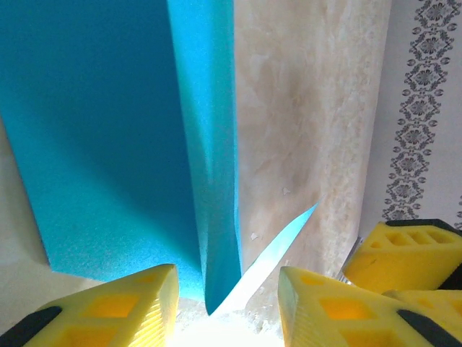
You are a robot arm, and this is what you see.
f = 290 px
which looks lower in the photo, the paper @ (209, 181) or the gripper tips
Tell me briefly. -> In the photo, the gripper tips appear lower than the paper @ (209, 181).
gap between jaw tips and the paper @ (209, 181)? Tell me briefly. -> The Euclidean distance from the gripper fingertips to the paper @ (209, 181) is 53 mm.
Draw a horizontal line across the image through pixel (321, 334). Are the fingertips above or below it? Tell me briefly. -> The fingertips appear above pixel (321, 334) in the image.
